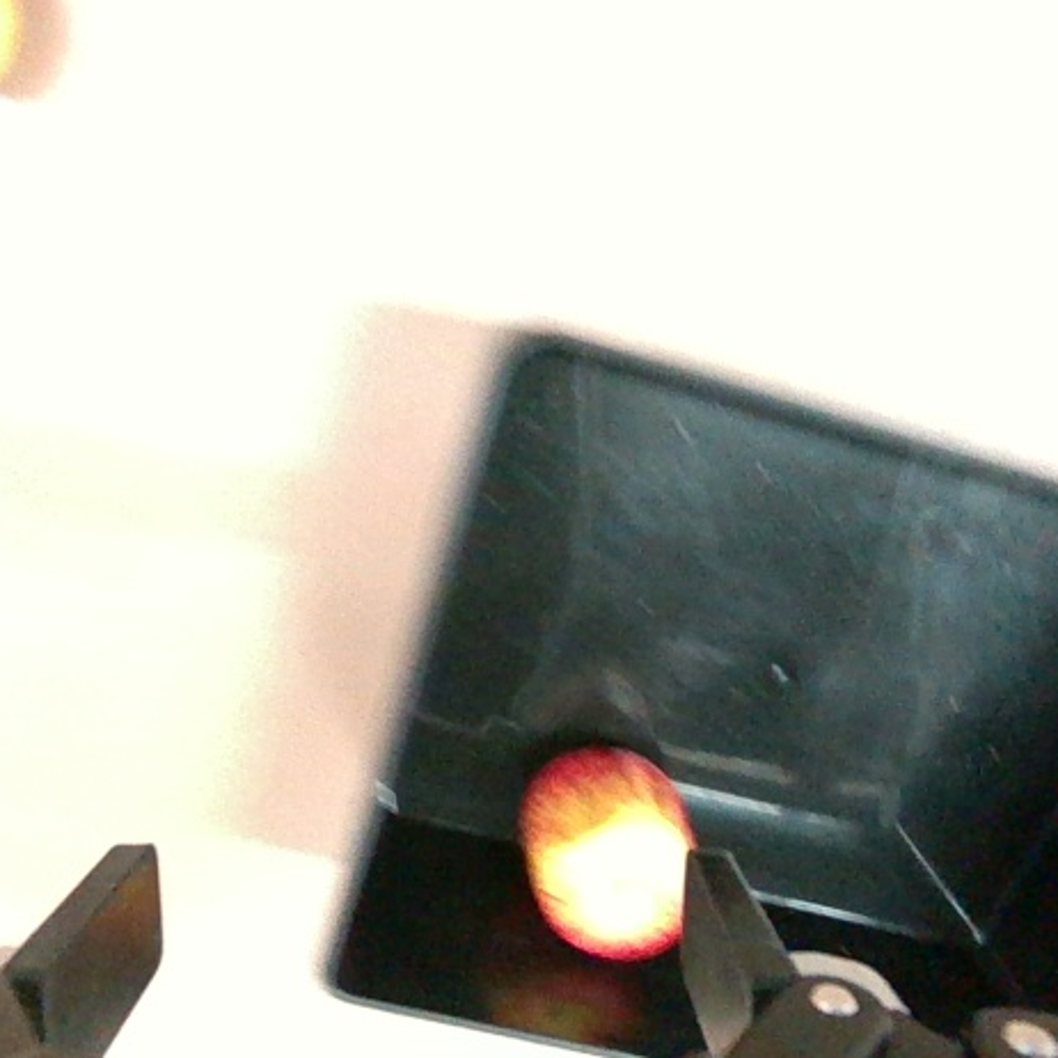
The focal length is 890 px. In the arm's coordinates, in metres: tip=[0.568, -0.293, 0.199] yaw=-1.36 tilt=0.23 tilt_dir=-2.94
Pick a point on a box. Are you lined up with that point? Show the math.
Box: pixel (745, 575)
Where the gripper would land: (451, 557)
Gap right in the image ≈ 0.119 m
Gap up in the image ≈ -0.009 m
Image right, in the arm's axes = (cos(yaw), sin(yaw)) = (cos(-1.36), sin(-1.36)) = (0.209, -0.978)
Image up, in the arm's axes = (-sin(yaw), cos(yaw)) = (0.978, 0.209)
Move = gap right × image right + gap up × image up = 0.119 × (0.209, -0.978) + (-0.009) × (0.978, 0.209) = (0.016, -0.118) m
Target = tip + move = (0.568, -0.293) + (0.016, -0.118) = (0.584, -0.411) m
Distance to move = √(0.016² + (-0.118)²) = 0.119 m
Lined up (within 0.02 m)? 0.119 ≥ 0.02, so no
